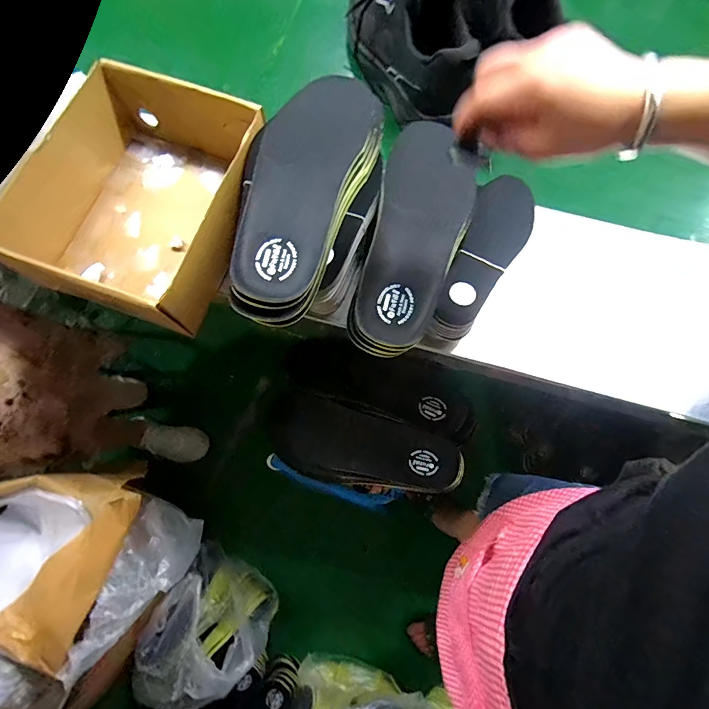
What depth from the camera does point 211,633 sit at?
848 mm

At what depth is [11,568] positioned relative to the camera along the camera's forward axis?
691mm

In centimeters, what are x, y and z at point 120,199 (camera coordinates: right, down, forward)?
(-30.5, -20.2, 50.1)

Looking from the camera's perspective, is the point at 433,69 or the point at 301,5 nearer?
the point at 433,69

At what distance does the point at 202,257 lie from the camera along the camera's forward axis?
42.2cm

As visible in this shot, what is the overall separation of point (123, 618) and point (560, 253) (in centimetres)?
87.0

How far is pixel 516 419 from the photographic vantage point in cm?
104.2

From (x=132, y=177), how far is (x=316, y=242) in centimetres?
34.1

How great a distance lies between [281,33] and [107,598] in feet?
3.16

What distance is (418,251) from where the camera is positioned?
0.42 m

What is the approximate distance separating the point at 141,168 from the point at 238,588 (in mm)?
882

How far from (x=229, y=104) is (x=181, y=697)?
3.415 ft

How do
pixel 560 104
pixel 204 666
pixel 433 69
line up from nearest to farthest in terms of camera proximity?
1. pixel 560 104
2. pixel 433 69
3. pixel 204 666

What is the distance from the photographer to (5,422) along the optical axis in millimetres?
674

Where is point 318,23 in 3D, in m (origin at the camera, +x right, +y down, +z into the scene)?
(-0.060, -0.538, 0.645)

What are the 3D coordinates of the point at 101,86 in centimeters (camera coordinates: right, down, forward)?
(-31.3, -33.1, 47.6)

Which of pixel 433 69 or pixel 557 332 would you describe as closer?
pixel 433 69

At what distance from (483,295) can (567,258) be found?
0.21 metres

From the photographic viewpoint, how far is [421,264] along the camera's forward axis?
1.372 feet

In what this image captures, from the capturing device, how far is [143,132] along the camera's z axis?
1.771 feet

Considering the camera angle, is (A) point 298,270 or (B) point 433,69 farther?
(B) point 433,69

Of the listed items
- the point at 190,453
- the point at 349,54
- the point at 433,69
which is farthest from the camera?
the point at 190,453

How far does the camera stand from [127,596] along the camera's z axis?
620 millimetres
